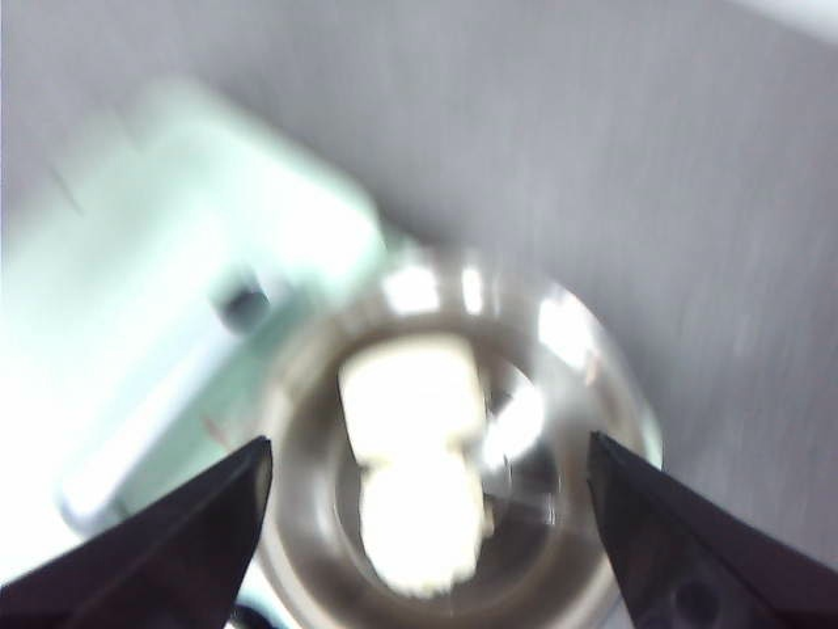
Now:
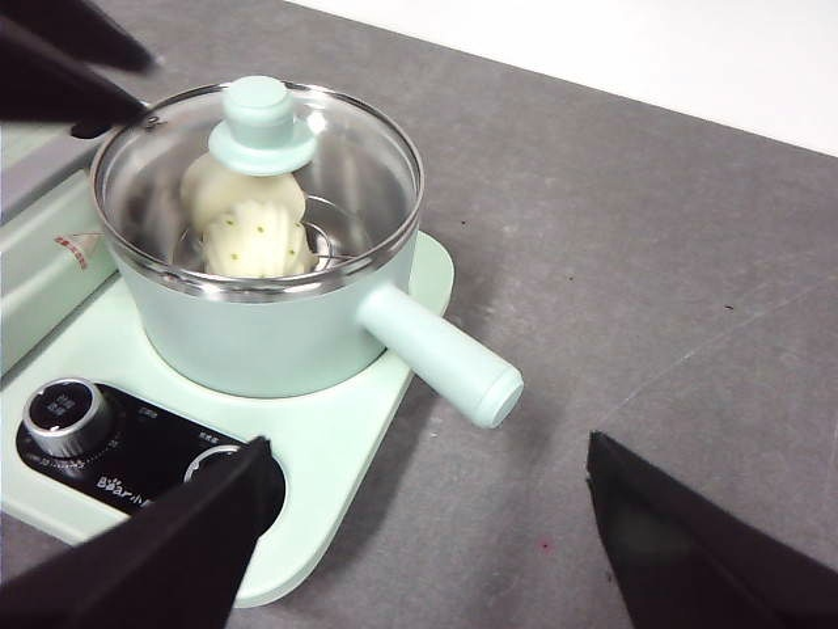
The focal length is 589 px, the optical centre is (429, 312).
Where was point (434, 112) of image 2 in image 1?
[673, 103]
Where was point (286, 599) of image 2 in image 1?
out of view
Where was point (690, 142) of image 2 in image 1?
out of view
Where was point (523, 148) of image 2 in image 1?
[793, 183]
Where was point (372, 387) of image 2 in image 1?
out of view
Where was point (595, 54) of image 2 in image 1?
out of view
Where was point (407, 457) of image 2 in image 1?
out of view
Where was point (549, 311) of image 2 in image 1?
[777, 484]
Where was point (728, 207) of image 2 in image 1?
out of view
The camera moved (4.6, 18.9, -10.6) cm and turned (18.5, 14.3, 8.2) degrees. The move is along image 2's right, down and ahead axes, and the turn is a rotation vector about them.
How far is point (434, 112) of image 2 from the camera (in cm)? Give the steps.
Same point in image 1: (673, 103)
Lens distortion: small
Corrected for the turn = (673, 103) rotated by (-18.5, -14.3, -8.2) degrees = (489, 289)
Disparity in y = 289 - 112 = 177 px
Pixels from centre = 289 - 312 = -23 px
Depth = (focal length × move down - pixels from centre × move ahead) / disparity = (589 × 18.9 - (-23) × (-10.6)) / 177 = (11132.1 - 243.8) / 177 = 10888.3 / 177 = 61.5 cm
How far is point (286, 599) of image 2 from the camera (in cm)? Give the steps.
Same point in image 1: out of view, so can't triangulate
Depth ≈ 30.1 cm
